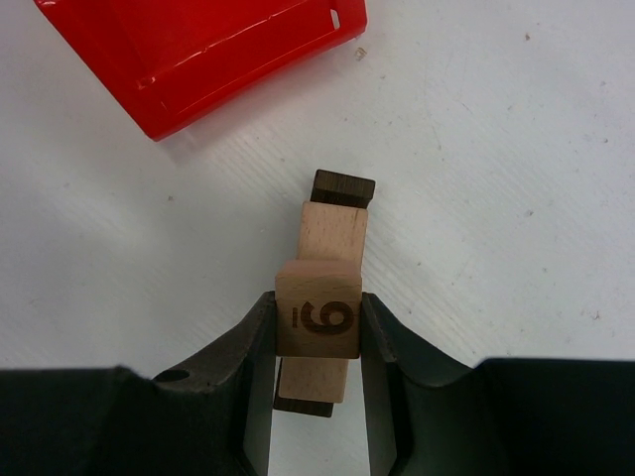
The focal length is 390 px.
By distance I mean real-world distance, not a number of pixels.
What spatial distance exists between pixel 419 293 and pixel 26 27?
256 millimetres

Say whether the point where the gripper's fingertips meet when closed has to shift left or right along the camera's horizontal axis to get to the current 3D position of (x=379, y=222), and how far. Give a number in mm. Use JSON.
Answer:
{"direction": "right", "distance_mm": 32}

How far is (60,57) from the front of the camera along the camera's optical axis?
207mm

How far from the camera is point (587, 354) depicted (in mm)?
226

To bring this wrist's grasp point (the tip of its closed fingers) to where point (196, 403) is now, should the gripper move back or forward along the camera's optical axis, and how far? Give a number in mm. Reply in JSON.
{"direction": "back", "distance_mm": 102}

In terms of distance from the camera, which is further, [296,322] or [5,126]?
[5,126]

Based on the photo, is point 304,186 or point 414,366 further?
point 304,186

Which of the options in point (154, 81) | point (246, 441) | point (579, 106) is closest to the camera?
point (246, 441)

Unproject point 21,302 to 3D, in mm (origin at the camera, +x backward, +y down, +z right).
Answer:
(-209, 32, -165)

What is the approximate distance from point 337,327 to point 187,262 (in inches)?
4.48

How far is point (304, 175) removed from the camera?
0.218m

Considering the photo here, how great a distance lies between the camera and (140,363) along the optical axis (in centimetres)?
21.3

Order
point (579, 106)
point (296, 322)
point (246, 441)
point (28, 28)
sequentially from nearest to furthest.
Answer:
point (246, 441) < point (296, 322) < point (28, 28) < point (579, 106)

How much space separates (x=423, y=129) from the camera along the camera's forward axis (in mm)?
222

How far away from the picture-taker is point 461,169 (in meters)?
0.224

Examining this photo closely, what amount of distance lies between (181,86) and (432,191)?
5.59 inches

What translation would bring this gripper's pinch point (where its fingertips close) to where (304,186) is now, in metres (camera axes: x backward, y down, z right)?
(-0.069, -0.050, -0.011)

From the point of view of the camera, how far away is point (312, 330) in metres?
0.137

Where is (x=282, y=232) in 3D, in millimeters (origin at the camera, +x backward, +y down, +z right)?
(-218, -7, -24)

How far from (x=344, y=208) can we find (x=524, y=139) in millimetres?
125

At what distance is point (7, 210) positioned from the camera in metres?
0.206

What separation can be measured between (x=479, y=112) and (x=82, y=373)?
237 mm

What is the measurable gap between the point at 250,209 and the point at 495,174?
0.466 ft

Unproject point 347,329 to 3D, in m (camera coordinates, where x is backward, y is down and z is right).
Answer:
(-0.136, 0.030, 0.008)

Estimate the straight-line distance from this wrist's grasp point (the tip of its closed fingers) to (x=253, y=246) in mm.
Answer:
79

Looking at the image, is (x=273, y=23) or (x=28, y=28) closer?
(x=273, y=23)

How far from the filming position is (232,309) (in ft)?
0.710
